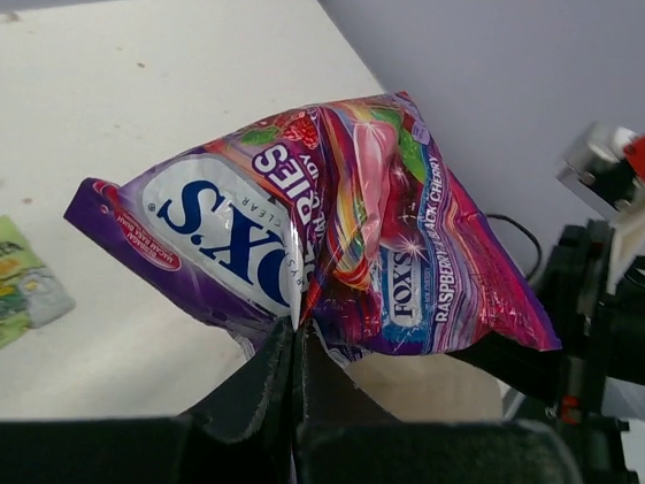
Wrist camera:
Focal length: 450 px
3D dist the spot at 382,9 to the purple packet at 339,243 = 715 mm
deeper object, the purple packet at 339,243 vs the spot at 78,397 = The spot at 78,397
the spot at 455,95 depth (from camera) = 718 mm
